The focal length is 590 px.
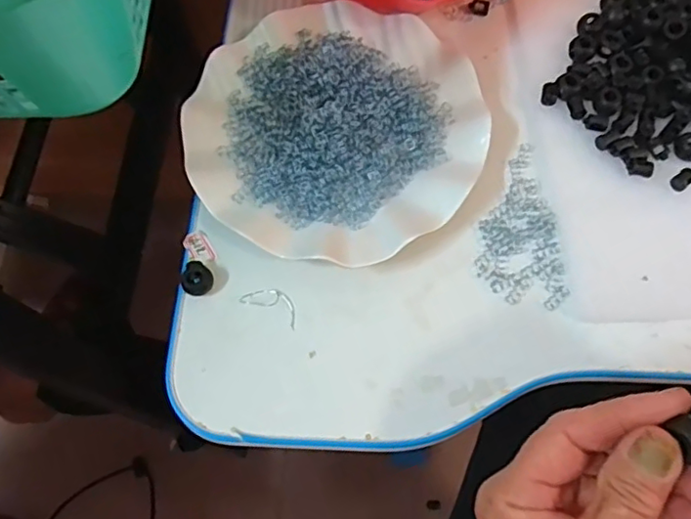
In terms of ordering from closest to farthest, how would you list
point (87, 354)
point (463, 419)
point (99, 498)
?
point (463, 419)
point (87, 354)
point (99, 498)

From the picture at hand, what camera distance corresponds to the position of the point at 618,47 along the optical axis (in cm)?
38.1

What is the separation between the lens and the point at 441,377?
1.055 feet

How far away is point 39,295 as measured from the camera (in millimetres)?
436

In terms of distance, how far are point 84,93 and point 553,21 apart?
12.15 inches

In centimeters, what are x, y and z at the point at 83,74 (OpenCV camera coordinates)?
(-11.3, -8.0, 25.8)

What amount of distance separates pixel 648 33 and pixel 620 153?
92 millimetres

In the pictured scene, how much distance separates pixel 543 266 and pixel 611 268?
0.039m

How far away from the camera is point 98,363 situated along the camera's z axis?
46.7 cm

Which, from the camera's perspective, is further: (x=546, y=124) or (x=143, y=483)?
(x=143, y=483)

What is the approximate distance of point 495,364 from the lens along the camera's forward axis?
0.323 m

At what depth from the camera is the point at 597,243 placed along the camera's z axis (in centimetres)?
34.3

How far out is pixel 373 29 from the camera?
398mm

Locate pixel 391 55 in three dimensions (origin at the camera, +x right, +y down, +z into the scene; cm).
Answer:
(3.1, -13.6, 39.0)

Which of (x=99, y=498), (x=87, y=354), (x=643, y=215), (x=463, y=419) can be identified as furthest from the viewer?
(x=99, y=498)

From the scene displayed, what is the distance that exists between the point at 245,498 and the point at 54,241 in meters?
0.612

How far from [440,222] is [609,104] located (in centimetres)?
13.8

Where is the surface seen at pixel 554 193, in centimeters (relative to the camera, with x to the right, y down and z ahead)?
(12.8, -4.1, 35.6)

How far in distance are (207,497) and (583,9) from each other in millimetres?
830

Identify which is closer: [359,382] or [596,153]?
[359,382]

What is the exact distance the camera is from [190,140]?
1.191ft

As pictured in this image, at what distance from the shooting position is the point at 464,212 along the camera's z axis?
35.8 cm
